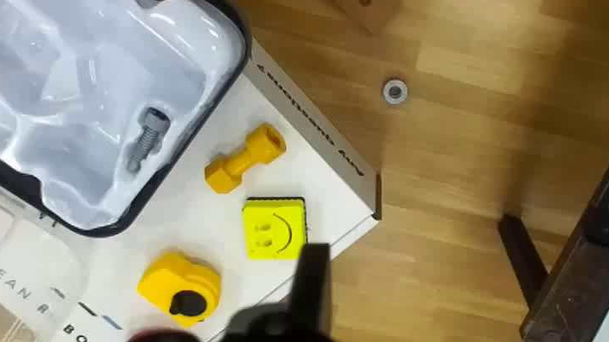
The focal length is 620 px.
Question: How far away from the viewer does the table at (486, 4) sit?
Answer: The table at (486, 4) sits about 0.567 m away.

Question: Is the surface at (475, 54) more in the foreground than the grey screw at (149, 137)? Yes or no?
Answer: no

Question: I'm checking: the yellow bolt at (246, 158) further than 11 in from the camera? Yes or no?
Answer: yes

